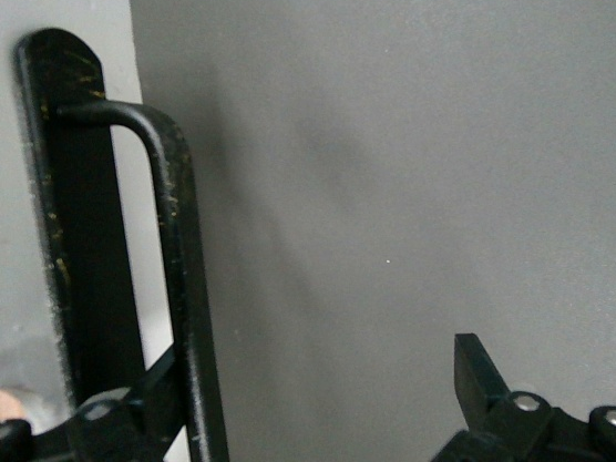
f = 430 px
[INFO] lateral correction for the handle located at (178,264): Left: 1.6 in.
